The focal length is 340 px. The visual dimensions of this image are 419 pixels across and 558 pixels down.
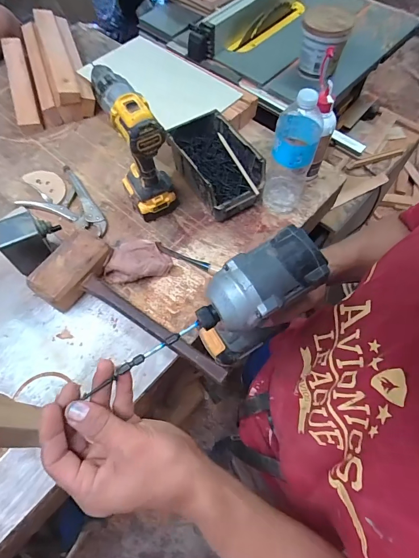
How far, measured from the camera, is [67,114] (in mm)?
856

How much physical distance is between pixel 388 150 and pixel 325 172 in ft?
1.95

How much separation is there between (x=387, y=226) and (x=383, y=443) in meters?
0.27

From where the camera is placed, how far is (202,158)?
70.9 centimetres

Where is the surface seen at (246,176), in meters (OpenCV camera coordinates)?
(0.077, -0.212, 0.705)

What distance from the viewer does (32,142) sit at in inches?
33.76

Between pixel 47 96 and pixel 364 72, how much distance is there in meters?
0.84

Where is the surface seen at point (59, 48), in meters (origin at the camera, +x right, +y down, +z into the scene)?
(-0.382, -0.590, 0.869)

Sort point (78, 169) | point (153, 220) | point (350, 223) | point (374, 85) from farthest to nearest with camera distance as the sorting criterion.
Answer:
point (374, 85) > point (350, 223) > point (78, 169) > point (153, 220)

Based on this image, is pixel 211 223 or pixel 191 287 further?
pixel 211 223

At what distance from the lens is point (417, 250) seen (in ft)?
0.95

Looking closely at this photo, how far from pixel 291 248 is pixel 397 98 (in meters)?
2.63

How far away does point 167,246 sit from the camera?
70.1 centimetres

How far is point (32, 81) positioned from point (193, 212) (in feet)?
1.98

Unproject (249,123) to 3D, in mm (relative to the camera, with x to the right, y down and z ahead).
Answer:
(102, -398, 868)

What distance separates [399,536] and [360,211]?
1087 millimetres

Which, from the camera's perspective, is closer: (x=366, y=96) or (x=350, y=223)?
(x=350, y=223)

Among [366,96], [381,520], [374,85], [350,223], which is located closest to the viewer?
[381,520]

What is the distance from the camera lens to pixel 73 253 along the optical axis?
61.6cm

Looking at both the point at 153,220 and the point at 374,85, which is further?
the point at 374,85

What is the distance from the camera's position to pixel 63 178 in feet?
2.59

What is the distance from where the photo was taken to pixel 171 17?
1056 millimetres

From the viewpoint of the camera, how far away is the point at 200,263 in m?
0.68
